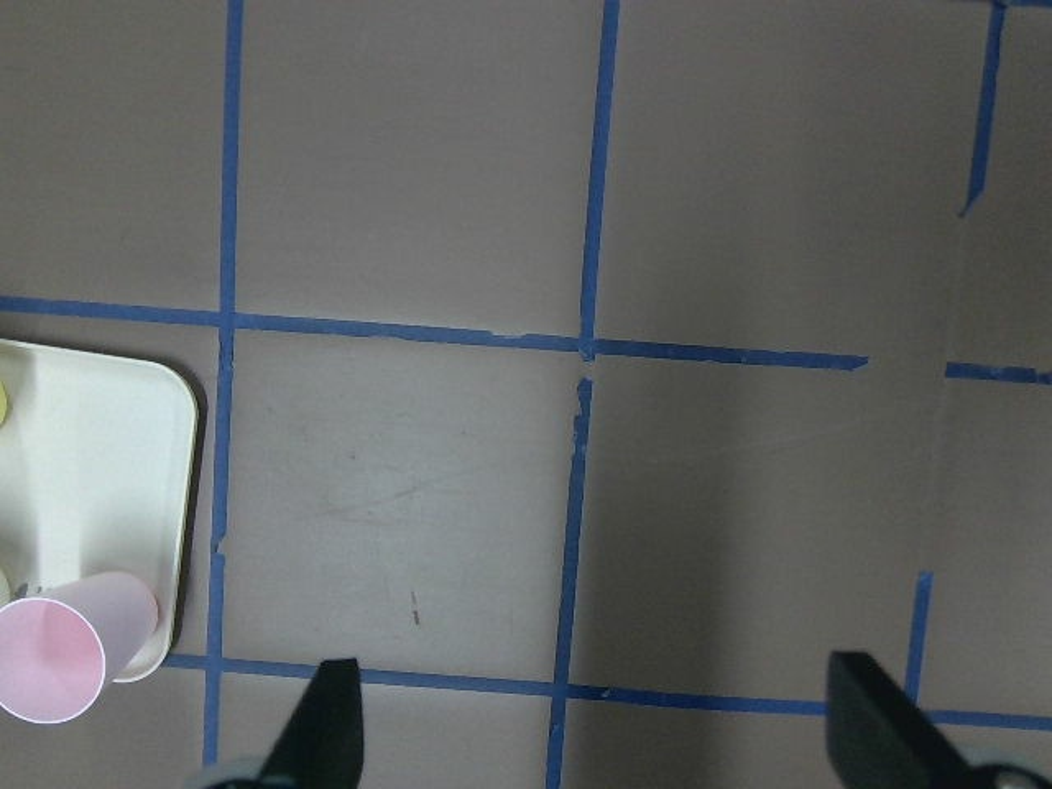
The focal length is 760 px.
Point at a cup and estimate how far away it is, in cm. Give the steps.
Position in the image: (71, 636)
Opposite edges: (78, 581), (78, 714)
Apparent span = 714 - 581 = 133 px
True span ≈ 7.9 cm
Depth = focal length * true span / apparent span = 760 * 7.9 / 133 = 45.1 cm
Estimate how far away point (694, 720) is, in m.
0.531
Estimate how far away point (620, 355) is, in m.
0.508
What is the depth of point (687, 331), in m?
0.506
